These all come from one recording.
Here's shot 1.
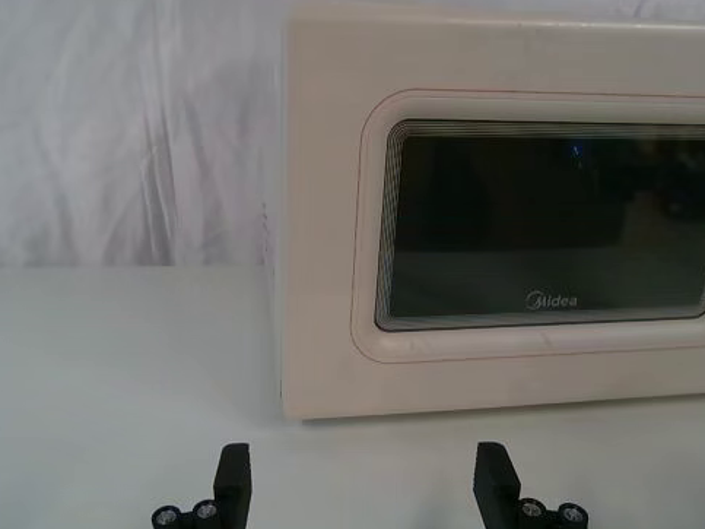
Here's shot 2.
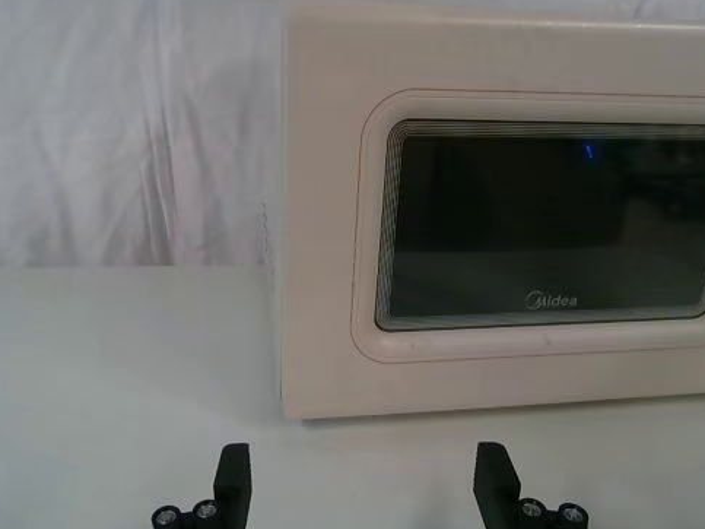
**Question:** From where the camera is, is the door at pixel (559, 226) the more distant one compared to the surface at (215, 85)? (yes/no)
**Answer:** no

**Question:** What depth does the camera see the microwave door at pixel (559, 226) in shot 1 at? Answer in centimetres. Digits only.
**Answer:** 34.7

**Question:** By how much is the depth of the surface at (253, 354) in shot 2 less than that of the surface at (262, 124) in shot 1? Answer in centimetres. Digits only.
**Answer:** 18.6

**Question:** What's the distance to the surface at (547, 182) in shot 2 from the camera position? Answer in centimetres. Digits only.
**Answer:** 33.4

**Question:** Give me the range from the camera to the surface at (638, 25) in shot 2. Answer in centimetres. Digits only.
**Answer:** 30.4

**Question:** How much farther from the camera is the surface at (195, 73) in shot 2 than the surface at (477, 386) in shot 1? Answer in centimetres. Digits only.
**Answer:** 24.2

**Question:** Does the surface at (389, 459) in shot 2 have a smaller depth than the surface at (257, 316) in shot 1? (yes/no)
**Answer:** yes

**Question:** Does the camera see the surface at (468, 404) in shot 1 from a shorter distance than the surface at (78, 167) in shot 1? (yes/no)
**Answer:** yes

